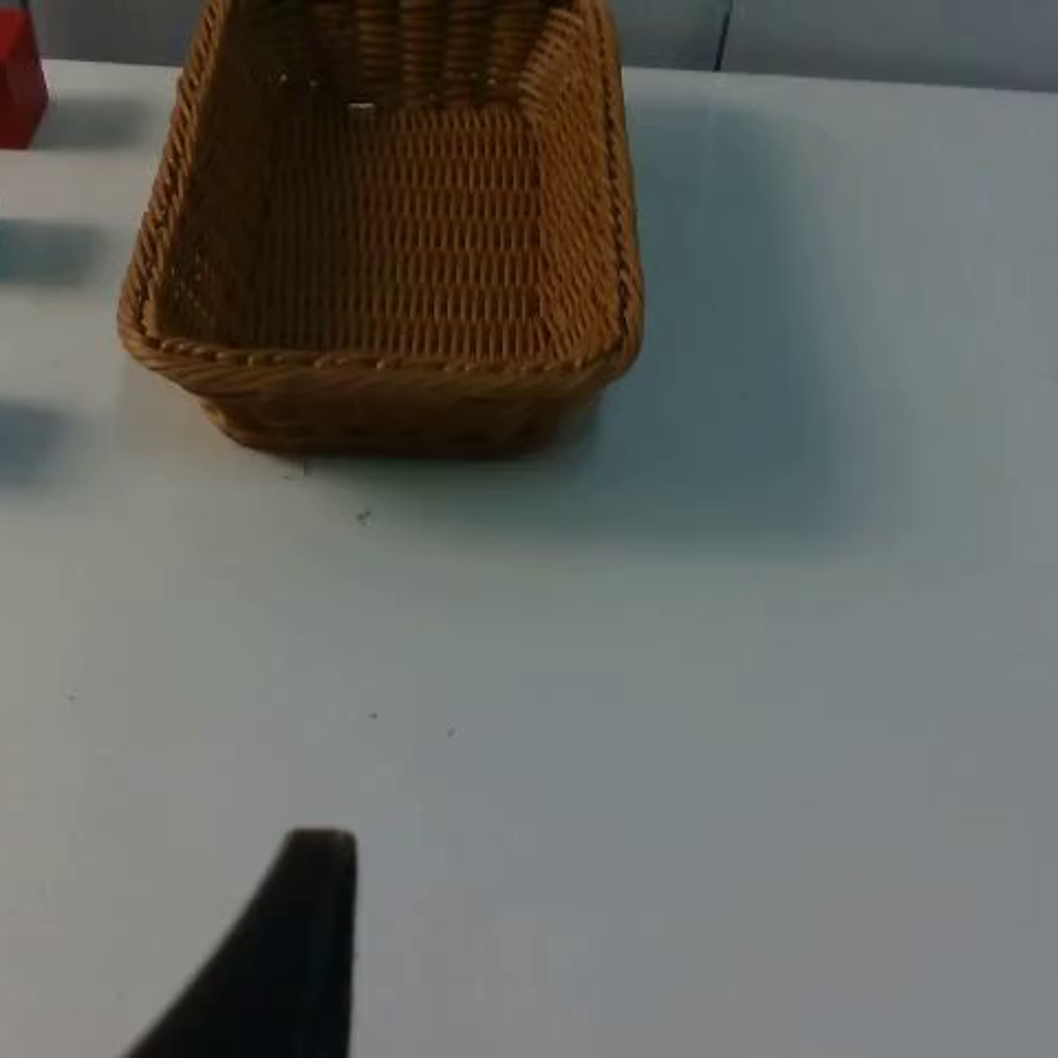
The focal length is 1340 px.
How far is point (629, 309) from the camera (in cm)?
49.6
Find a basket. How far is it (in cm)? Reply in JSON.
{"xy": [384, 265], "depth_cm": 61.6}
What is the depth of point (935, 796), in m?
0.44
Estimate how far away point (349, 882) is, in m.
0.11
